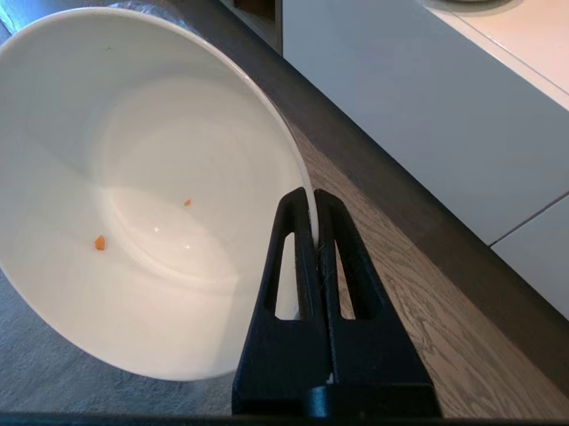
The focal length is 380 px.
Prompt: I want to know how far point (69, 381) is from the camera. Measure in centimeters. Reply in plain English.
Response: The range from the camera to point (69, 381) is 67.4 centimeters.

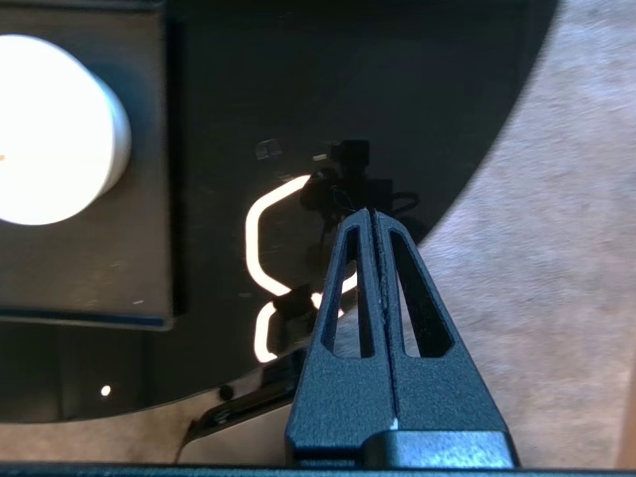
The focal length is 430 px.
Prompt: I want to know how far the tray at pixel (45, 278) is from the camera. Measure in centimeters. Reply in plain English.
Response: The range from the camera to the tray at pixel (45, 278) is 35.9 centimeters.

